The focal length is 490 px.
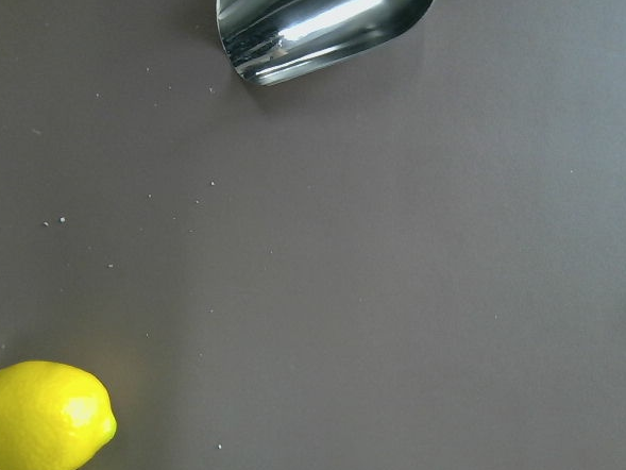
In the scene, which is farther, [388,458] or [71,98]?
[388,458]

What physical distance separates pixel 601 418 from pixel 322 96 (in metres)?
0.31

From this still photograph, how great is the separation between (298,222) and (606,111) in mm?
233

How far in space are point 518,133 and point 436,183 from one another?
0.224 ft

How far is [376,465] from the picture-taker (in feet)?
1.15

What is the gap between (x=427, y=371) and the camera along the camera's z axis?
350 millimetres

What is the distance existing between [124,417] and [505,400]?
26.7cm

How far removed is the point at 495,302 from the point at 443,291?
0.04 m

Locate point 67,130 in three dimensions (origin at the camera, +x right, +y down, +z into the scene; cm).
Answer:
(-16.5, -7.0, 32.7)

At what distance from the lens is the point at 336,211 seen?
0.34 metres

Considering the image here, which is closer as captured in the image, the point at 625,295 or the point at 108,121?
the point at 108,121

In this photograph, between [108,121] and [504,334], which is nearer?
[108,121]

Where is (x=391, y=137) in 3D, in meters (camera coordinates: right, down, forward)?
(0.055, -0.068, 0.341)

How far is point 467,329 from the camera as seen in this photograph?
0.35 metres

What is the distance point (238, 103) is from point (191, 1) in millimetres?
75

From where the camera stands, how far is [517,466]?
35.7 cm

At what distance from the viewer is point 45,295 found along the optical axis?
331 mm

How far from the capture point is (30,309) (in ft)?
1.08

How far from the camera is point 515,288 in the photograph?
351mm

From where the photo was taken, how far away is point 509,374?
354 millimetres

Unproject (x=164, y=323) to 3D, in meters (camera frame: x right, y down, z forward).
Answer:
(-0.102, 0.061, 0.337)
